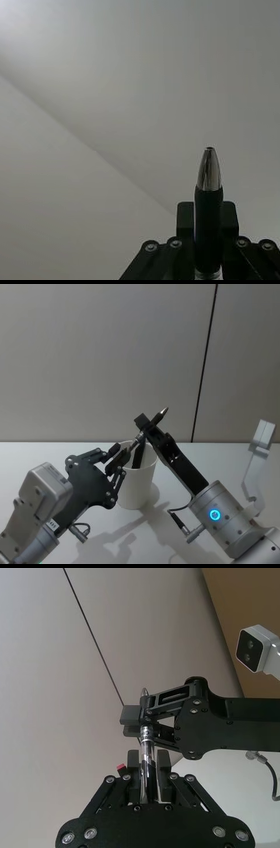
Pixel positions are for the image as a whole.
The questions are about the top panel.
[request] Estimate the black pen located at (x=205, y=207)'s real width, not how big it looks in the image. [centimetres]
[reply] approx. 1.2 centimeters
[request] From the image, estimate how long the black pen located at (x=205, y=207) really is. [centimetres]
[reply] approx. 5.4 centimeters
